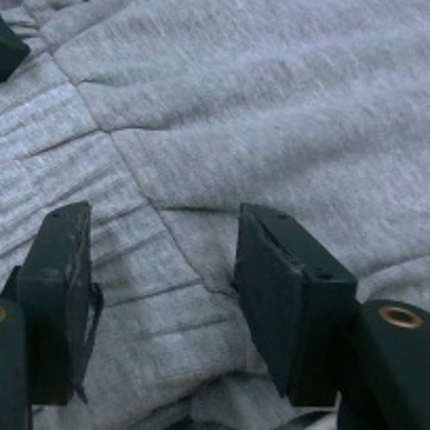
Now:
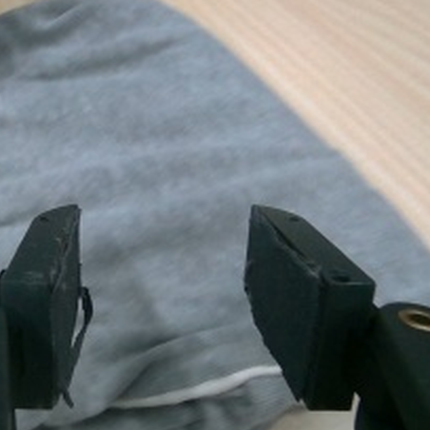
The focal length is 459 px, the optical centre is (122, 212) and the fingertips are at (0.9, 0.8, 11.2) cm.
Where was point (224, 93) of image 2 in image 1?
out of view
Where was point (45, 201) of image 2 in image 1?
[210, 98]
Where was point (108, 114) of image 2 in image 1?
[265, 11]
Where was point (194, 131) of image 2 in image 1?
[377, 25]
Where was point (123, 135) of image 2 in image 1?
[288, 32]
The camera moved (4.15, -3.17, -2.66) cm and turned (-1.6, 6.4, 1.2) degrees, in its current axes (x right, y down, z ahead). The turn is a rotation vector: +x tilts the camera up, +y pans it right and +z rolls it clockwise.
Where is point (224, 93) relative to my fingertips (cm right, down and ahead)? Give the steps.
In image 1: out of view, so can't triangulate
Depth by eye ~ 20.0 cm
Right of the camera = (x - centre x) * depth / focal length = (224 - 122) * 20.0 / 459 = 4.4 cm
Down from the camera = (y - centre y) * depth / focal length = (93 - 212) * 20.0 / 459 = -5.2 cm
From the fingertips = (right, down, depth) - fingertips = (4.4, -5.2, 20.0) - (0.9, 0.8, 11.2) = (3.5, -6.0, 8.8) cm
If I closed now, would that point be between the fingertips? no
